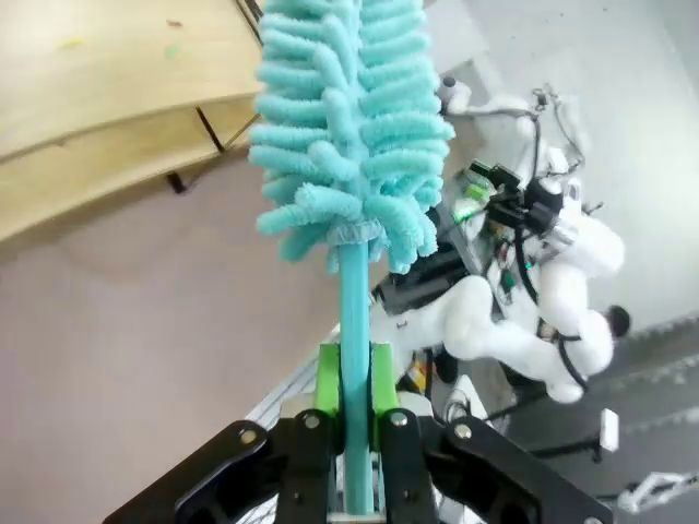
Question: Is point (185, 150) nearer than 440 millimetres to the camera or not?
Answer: no

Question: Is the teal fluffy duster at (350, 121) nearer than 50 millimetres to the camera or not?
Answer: no

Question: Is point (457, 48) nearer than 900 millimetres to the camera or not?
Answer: no

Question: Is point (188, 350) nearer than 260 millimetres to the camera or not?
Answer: no

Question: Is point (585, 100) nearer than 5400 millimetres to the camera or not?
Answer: yes

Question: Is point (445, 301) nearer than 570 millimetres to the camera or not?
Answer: no

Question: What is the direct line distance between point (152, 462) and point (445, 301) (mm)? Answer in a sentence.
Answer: The vector from point (152, 462) to point (445, 301) has a length of 809 millimetres.

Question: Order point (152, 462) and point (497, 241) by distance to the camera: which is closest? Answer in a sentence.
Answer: Of point (152, 462) and point (497, 241), the shallower in depth is point (152, 462).

